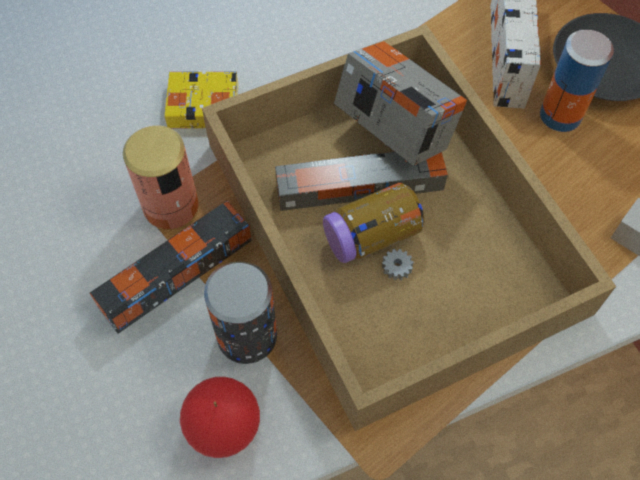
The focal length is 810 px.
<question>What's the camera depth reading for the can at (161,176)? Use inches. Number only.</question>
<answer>33.5</answer>
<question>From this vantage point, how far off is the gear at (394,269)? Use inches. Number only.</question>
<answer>35.9</answer>
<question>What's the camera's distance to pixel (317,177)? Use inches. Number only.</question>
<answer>37.1</answer>
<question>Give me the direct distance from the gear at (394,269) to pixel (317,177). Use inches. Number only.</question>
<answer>5.5</answer>
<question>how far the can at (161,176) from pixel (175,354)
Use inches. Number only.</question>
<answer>7.6</answer>
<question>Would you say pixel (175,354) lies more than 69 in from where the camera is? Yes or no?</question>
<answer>no</answer>
